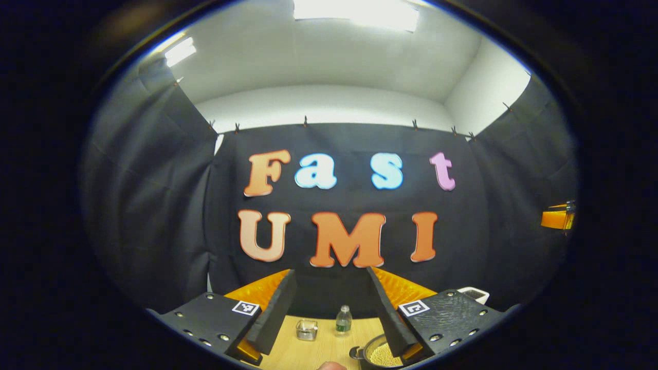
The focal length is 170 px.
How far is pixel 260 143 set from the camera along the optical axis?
823 mm

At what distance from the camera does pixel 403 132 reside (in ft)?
2.722

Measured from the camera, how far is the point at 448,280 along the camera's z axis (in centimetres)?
50.5
